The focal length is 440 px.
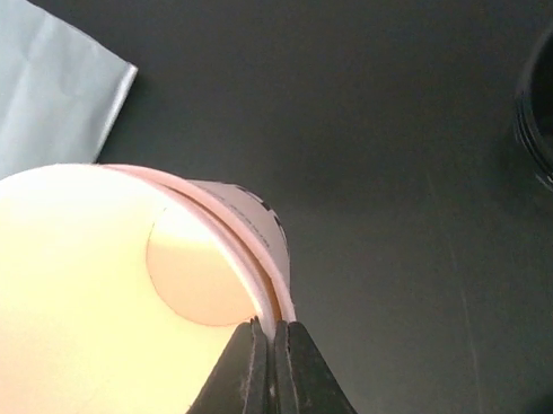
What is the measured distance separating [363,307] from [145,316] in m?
0.149

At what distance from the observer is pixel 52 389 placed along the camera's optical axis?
127 mm

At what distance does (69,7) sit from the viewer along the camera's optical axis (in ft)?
1.191

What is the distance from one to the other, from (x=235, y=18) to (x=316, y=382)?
30.5 cm

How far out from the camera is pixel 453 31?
0.922 ft

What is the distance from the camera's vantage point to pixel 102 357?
0.481 ft

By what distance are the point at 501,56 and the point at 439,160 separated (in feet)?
0.244

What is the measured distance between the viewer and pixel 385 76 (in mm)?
289

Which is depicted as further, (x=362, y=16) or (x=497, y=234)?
(x=362, y=16)

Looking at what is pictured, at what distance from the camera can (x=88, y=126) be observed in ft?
1.011

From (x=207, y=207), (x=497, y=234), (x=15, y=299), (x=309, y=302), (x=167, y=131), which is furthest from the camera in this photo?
(x=167, y=131)

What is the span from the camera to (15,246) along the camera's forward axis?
0.115 meters

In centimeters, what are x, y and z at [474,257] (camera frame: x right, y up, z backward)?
(11.6, -3.0, -26.4)

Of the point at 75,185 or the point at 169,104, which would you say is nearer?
the point at 75,185

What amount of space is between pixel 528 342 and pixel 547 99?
13.4cm

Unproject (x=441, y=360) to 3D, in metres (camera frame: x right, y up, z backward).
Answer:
(0.096, -0.089, -0.262)

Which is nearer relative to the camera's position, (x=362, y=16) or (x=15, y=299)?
(x=15, y=299)

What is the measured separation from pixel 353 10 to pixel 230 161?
13.4 centimetres

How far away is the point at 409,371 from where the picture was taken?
0.874 ft

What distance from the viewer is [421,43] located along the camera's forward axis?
285 mm

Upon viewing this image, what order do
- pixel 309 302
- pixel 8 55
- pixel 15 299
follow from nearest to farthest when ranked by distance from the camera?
pixel 15 299 → pixel 8 55 → pixel 309 302

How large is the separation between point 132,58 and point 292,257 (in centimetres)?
20.2

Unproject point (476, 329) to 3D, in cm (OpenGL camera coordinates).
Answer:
(11.5, -7.1, -26.0)
